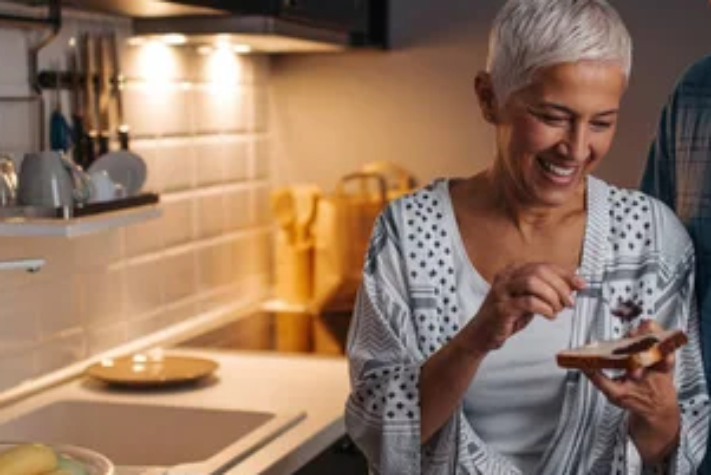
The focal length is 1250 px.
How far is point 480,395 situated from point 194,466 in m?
0.59

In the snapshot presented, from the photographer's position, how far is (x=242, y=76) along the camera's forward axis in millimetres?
3591

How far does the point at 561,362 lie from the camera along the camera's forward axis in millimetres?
1548

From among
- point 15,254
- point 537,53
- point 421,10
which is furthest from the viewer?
point 421,10

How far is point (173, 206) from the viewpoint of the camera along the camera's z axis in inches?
126

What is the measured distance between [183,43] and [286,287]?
86cm

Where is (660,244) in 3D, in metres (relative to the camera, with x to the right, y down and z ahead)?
(0.43, 0.01, 1.78)

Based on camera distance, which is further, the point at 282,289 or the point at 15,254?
the point at 282,289

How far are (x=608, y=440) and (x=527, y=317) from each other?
272mm

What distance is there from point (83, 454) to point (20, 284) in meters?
1.02

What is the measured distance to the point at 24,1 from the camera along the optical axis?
245 centimetres

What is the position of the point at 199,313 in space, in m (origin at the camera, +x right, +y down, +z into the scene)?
(-0.41, 0.20, 3.35)

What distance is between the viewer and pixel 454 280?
5.68 ft

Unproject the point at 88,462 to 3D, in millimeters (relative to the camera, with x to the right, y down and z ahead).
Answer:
(-330, 278, 1557)

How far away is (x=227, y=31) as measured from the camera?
2785 millimetres

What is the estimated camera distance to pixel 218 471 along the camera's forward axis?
82.4 inches

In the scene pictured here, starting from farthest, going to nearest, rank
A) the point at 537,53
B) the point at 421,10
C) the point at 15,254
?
the point at 421,10 > the point at 15,254 > the point at 537,53

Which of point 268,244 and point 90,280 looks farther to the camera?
point 268,244

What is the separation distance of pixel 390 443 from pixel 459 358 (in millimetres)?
162

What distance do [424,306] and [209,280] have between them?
5.76 feet

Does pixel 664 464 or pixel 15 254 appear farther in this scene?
pixel 15 254

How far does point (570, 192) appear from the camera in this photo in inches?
68.3

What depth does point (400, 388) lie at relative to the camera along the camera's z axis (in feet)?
5.40
